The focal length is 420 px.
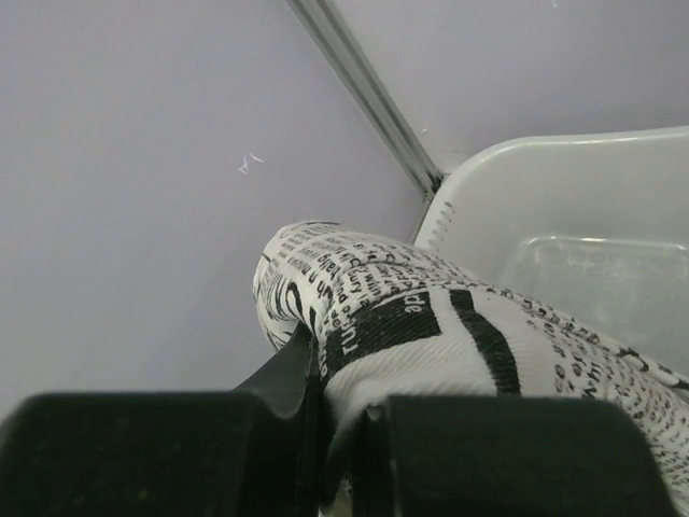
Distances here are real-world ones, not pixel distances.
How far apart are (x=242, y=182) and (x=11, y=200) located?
0.198 metres

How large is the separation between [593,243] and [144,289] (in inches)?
18.86

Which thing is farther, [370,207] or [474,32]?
[370,207]

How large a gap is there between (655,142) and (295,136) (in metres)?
0.351

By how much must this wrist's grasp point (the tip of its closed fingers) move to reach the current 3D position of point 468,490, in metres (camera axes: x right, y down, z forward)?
(0.012, -0.001, -0.116)

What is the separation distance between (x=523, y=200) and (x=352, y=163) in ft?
0.725

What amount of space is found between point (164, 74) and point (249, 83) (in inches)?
3.51

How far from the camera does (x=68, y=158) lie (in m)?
0.323

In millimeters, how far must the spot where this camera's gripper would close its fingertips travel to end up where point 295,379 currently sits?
66

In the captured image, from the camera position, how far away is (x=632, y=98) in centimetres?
41.7

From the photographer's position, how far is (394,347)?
0.083 metres

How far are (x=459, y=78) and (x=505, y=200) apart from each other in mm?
155

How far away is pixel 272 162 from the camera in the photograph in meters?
0.464

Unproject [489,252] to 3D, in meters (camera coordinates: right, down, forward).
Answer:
(0.169, -0.012, 0.494)

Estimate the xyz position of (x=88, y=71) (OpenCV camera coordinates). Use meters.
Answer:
(-0.200, -0.149, 0.323)

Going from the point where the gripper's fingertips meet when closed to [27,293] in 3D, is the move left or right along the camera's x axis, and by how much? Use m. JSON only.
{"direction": "left", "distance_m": 0.241}

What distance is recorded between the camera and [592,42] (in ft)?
1.253

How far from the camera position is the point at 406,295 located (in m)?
0.098

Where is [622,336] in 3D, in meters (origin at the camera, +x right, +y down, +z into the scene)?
(0.280, 0.075, 0.421)

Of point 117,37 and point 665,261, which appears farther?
point 665,261

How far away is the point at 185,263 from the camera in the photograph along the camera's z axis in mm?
407

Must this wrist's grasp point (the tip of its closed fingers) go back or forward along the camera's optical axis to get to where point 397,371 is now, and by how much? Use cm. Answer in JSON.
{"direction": "back", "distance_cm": 7.2}

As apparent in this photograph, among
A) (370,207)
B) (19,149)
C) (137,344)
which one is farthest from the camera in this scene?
(370,207)

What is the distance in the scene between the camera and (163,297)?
1.298ft

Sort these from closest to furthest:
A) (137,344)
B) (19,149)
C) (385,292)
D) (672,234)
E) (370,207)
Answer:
(385,292) < (19,149) < (137,344) < (672,234) < (370,207)

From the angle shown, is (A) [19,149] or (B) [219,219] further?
(B) [219,219]

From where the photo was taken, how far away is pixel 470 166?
0.447m
